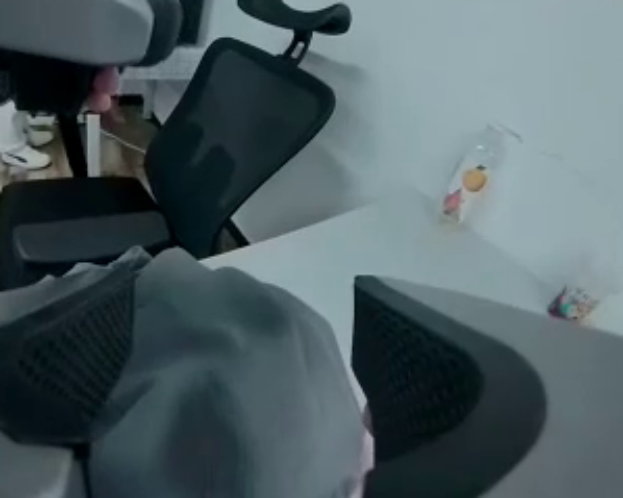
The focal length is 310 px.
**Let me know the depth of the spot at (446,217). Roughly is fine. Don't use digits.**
sixty-nine centimetres

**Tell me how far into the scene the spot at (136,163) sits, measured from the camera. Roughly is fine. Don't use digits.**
one hundred sixty-five centimetres

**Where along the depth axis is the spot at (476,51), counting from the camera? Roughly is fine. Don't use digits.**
fifty-six centimetres

